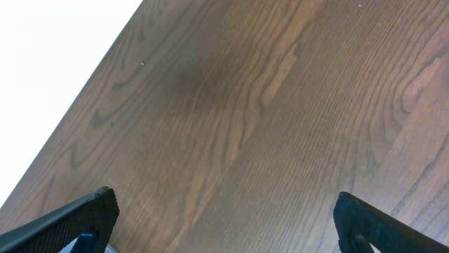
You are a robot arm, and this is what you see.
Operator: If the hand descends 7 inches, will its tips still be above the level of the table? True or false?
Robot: True
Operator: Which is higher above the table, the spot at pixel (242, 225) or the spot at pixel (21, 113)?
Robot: The spot at pixel (21, 113)
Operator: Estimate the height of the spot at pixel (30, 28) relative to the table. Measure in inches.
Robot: Around 5.5 inches
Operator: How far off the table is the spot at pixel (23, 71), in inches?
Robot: Around 4.6 inches
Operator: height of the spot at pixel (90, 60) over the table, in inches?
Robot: Around 0.9 inches
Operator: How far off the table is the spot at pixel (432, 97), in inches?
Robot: Around 0.0 inches
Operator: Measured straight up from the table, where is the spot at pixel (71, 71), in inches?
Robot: Around 1.9 inches
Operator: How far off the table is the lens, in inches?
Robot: Around 14.3 inches
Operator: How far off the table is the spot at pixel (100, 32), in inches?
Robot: Around 1.5 inches
